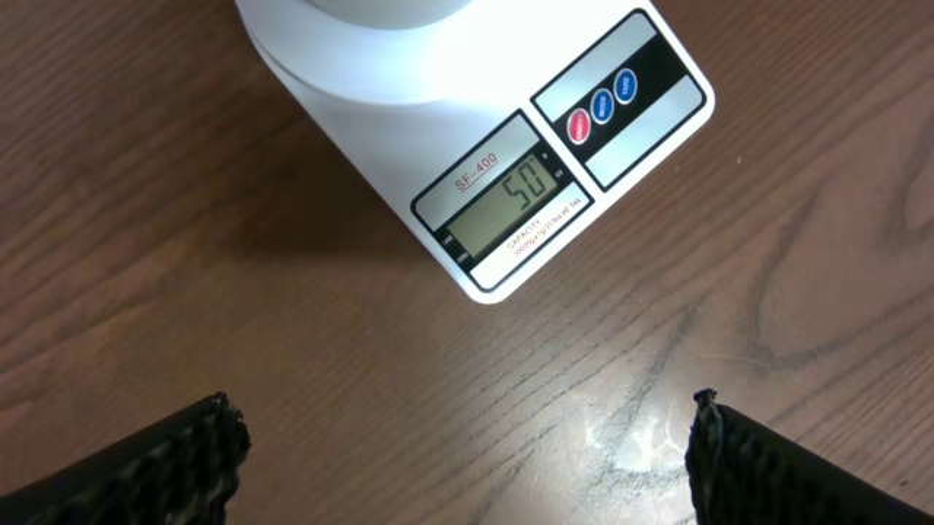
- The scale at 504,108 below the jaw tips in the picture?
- No.
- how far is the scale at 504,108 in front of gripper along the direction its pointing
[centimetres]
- 15.2 centimetres.
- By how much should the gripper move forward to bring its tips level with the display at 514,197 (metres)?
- 0.138 metres.
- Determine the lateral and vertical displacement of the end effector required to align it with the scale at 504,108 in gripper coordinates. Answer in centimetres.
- Right: 1.6 centimetres, up: 4.1 centimetres.
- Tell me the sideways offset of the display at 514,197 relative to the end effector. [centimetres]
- Right: 2.0 centimetres.
